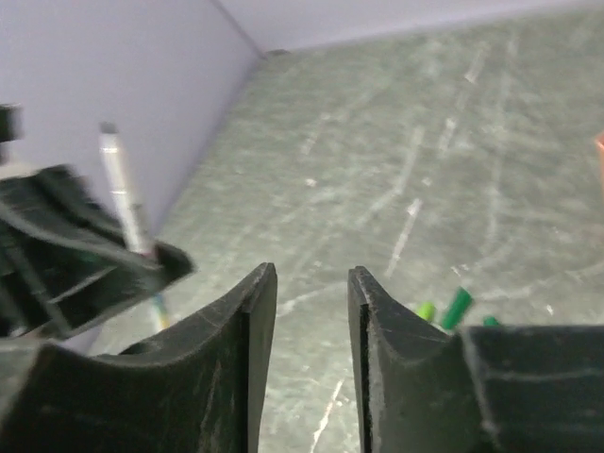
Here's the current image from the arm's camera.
(1) closer to camera: the spot at pixel [90, 239] or the spot at pixel [72, 109]?
Solution: spot at pixel [90, 239]
(2) closer to camera: the spot at pixel [4, 59] or the spot at pixel [320, 293]?
Solution: spot at pixel [320, 293]
(3) closer to camera: the spot at pixel [558, 284] or the spot at pixel [19, 302]?
Solution: spot at pixel [19, 302]
(4) Depth reading at the spot at pixel [248, 20]? (in metres) Leave out the unit.
Solution: 0.827
(5) Can you measure the spot at pixel [248, 20] to the spot at pixel [72, 109]? (in metres) Leave out the unit.
Solution: 0.376
